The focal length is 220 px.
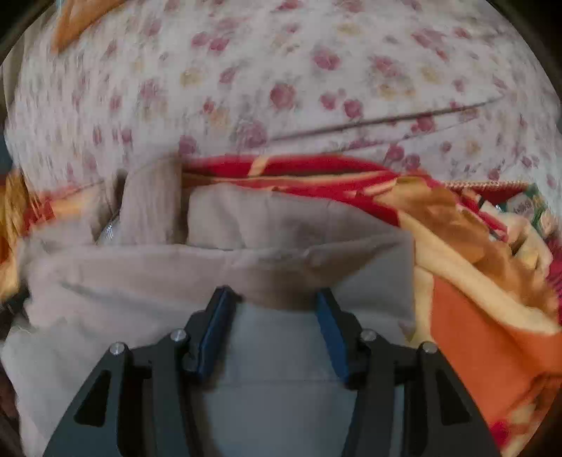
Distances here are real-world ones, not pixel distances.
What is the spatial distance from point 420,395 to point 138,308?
15.5 centimetres

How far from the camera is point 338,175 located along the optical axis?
0.180 m

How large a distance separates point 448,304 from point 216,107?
0.256 meters

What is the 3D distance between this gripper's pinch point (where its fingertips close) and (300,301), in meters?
0.019

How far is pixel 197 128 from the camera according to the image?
0.197m

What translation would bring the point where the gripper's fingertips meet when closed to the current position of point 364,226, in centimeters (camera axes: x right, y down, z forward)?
(6.0, -4.5, 0.4)

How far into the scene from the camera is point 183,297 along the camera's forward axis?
0.124m

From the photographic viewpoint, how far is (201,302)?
122mm

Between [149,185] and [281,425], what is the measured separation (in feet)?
0.578

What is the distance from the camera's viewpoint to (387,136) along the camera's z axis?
17.4 cm

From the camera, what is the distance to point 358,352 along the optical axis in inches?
2.66

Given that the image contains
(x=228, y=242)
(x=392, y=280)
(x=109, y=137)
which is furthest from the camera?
(x=109, y=137)

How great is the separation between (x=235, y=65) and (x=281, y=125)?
0.087 metres

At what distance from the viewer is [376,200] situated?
156 mm

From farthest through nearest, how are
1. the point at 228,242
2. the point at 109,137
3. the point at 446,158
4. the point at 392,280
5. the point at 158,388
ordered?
the point at 109,137, the point at 446,158, the point at 228,242, the point at 392,280, the point at 158,388

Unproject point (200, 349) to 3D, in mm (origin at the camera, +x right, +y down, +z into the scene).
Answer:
(-26, 40, 69)

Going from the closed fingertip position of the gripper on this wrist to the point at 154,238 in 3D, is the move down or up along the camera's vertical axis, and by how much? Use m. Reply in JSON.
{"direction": "up", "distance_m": 0.037}

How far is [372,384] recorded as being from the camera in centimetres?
5.0

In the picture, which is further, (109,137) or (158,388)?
(109,137)

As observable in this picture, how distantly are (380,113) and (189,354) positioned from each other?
0.233m

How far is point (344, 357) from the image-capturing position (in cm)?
6.7

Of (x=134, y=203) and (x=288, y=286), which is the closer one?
(x=288, y=286)

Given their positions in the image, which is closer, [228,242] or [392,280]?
[392,280]

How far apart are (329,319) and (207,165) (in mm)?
192

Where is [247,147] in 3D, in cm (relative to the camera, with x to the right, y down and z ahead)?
(-2.5, -9.2, 20.1)

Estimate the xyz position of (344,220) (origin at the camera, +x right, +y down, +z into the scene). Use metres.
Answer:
(0.048, -0.013, 0.137)

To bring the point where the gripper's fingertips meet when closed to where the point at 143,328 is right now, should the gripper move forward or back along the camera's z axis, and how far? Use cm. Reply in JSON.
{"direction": "back", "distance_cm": 2.1}
